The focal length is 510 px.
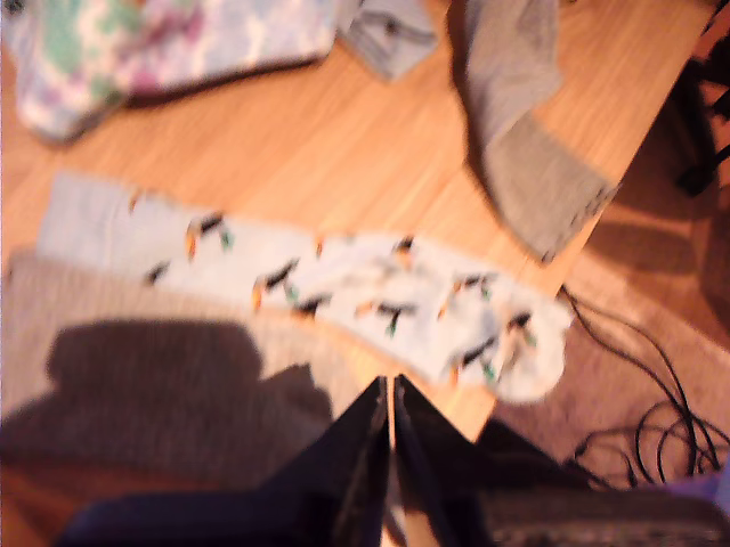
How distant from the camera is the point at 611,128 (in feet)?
1.24

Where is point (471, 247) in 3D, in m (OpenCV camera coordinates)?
(0.060, -0.019, 0.313)

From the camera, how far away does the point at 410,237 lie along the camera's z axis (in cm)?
28.5

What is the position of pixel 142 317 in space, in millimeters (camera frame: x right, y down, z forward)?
(-109, 18, 244)

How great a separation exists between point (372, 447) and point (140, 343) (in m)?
0.18

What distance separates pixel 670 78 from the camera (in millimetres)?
417

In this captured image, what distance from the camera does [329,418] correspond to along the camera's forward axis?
25.5 centimetres

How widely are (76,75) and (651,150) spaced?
157.5 cm

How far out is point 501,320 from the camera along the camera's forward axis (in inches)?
10.65

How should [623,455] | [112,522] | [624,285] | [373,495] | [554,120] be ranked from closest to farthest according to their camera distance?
[112,522]
[373,495]
[554,120]
[623,455]
[624,285]

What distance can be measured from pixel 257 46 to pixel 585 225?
0.23 m

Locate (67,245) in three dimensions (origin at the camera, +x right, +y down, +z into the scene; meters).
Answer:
(-0.148, -0.017, 0.251)

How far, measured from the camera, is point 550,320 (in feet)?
0.93

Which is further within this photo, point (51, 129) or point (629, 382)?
point (629, 382)

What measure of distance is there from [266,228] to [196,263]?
1.54 inches

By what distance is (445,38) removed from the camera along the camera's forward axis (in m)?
0.37

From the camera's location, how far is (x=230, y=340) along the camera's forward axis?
25.4cm

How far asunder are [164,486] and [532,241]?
243 millimetres

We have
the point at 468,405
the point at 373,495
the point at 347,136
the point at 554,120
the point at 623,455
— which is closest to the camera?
the point at 373,495

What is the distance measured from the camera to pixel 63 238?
0.25m

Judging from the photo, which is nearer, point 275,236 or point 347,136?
point 275,236

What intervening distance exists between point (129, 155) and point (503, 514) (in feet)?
0.95

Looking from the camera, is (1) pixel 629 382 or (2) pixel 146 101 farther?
(1) pixel 629 382
